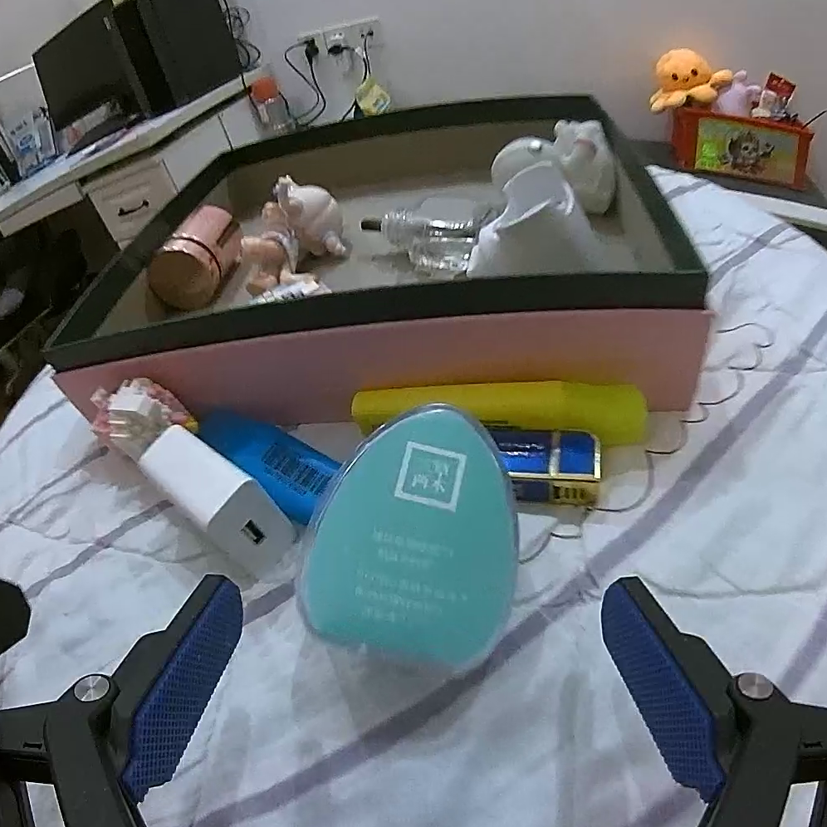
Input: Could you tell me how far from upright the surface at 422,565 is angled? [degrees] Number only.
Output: 68
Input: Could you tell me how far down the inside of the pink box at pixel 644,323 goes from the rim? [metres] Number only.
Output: 0.05
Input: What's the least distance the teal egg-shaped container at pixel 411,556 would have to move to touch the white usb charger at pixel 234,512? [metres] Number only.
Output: 0.03
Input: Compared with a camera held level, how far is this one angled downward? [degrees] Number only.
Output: 47
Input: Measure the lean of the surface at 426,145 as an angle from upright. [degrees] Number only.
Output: 12
